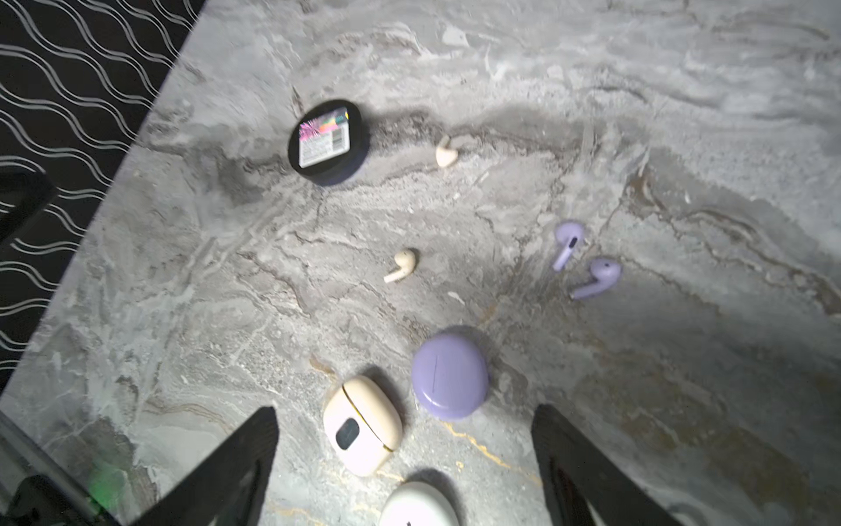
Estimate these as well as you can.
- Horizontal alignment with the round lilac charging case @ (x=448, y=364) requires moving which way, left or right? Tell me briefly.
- Easy: right.
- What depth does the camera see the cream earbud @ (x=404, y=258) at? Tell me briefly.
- Somewhere near 23.0 cm.
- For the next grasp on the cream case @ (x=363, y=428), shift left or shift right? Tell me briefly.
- For the cream case @ (x=363, y=428), it's left.
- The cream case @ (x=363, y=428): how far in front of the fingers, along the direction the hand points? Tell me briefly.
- Still 6.1 cm.
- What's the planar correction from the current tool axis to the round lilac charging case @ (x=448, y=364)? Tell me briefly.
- Move the gripper 2.5 cm right and 5.6 cm down.
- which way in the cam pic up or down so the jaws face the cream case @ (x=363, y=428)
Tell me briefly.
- Move down in the image.
